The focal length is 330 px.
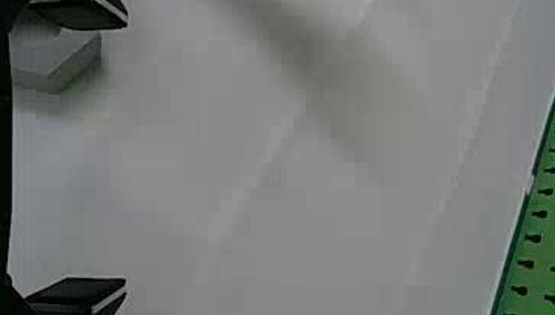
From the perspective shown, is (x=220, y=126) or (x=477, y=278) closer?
(x=220, y=126)

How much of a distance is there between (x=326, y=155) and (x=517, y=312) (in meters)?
0.343

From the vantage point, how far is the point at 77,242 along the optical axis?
28.9 centimetres

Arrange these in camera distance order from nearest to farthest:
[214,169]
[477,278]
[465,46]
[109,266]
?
[109,266] < [214,169] < [477,278] < [465,46]

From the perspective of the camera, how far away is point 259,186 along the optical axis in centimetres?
36.0

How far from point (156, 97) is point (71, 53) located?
0.283 feet

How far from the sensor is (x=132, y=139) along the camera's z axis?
31.6cm

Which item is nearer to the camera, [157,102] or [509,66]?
[157,102]

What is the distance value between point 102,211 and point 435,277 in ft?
1.312

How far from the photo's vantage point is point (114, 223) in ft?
0.992

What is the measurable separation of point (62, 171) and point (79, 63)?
0.305 feet

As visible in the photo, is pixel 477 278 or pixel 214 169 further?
pixel 477 278

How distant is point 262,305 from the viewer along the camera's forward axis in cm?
34.0

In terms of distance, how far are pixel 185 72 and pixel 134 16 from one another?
0.229ft

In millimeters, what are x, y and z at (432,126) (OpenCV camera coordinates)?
(220, -44, 461)

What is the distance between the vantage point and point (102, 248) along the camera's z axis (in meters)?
0.295

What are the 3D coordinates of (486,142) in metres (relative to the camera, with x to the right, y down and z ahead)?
(0.322, -0.024, 0.497)

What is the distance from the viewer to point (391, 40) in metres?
0.456

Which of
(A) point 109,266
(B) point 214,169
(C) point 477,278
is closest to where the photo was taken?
(A) point 109,266

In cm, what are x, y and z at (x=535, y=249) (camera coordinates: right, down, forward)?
(37.4, 13.4, 46.4)

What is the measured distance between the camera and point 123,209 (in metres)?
0.307

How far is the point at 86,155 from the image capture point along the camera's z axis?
29.9cm

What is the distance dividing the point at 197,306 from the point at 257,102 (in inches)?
8.52
